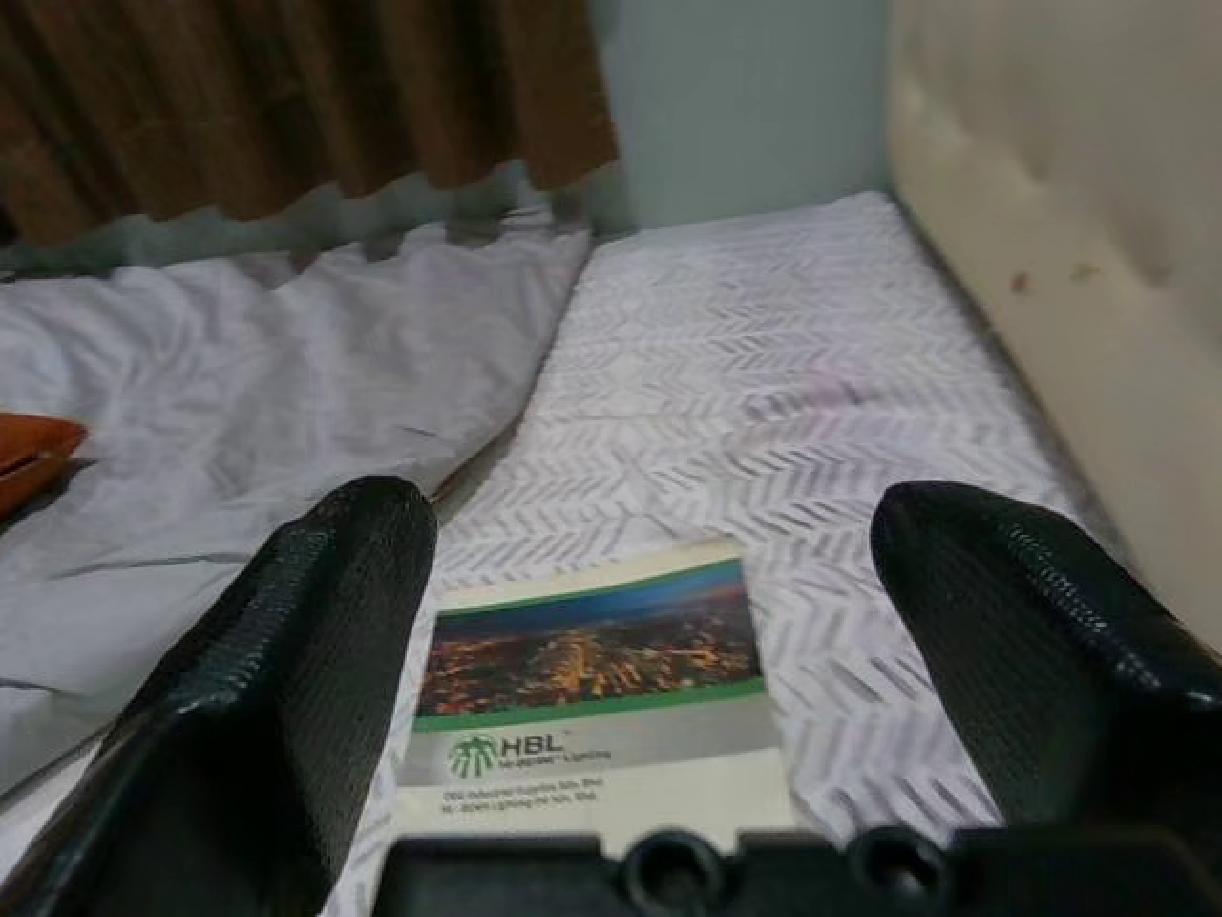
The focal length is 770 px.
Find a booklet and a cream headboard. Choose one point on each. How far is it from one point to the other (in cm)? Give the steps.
Booklet: at (596, 698), depth ≈ 43.2 cm
Cream headboard: at (1058, 123), depth ≈ 45.8 cm
Gap across the image ≈ 43.5 cm
Depth gap = 45.8 - 43.2 = 2.6 cm
Distance = sqrt(gap across the image^2 + depth gap^2) = sqrt(43.5^2 + 2.6^2) = 43.6 cm
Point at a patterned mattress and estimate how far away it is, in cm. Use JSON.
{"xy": [757, 371], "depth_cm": 69.2}
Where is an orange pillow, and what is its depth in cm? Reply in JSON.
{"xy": [35, 444], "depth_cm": 70.3}
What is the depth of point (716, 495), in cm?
55.9
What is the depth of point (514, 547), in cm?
55.9
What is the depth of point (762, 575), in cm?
48.4
